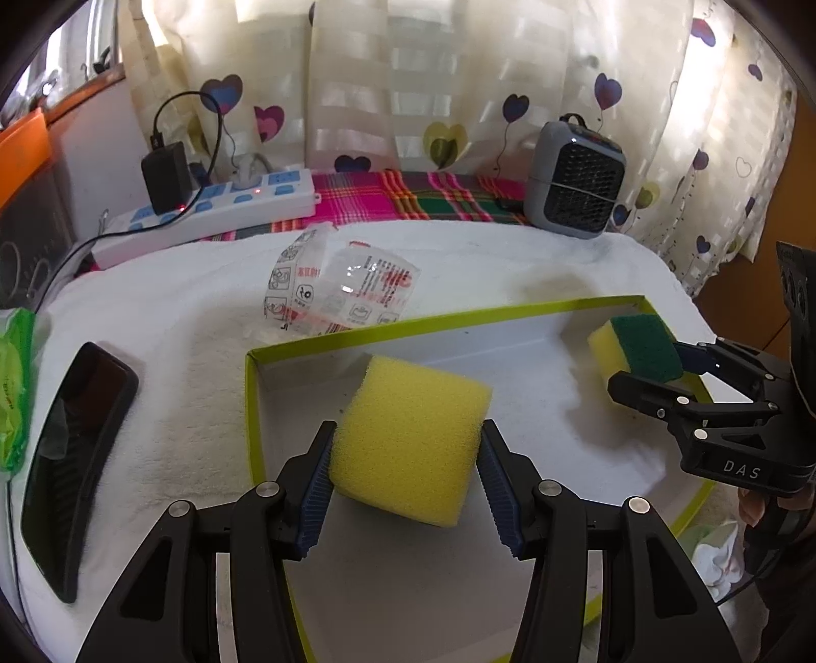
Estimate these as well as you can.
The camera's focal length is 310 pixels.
Prompt: If you tore the picture into two strips with a vertical tear separating the power strip from the yellow sponge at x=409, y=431, which strip would the power strip be on, the left or right strip?
Response: Left

Prompt: If the image were displayed upside down on a monitor, which of the power strip or the yellow sponge would a viewer see further up the screen?
Response: The yellow sponge

Prompt: Under the rule 'ignore the power strip unless it is the farther of it and the yellow sponge from the lens', is the power strip ignored?
Response: No

Prompt: Moving the power strip and the yellow sponge only sideways so that one eclipses the other as seen from the camera, which does the eclipsing, the power strip or the yellow sponge?
Response: The yellow sponge

Prompt: Suppose the yellow sponge leans over sideways onto the power strip. Which side of the yellow sponge should be propped, left or right, camera's view?
Response: Left

